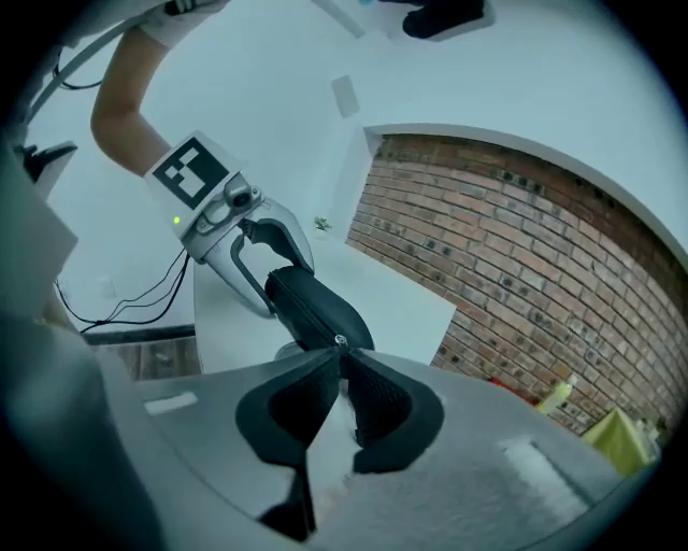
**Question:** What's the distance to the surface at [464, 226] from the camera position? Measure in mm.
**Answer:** Roughly 593 millimeters from the viewpoint.

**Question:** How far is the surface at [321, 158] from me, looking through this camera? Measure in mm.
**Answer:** That's 776 millimeters.

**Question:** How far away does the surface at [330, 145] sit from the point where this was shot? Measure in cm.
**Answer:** Somewhere near 76.0 centimeters.

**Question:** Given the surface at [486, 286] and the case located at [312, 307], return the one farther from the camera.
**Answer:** The surface at [486, 286].

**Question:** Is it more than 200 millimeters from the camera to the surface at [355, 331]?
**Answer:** No

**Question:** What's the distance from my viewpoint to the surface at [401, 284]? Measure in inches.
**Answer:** Approximately 19.7 inches.

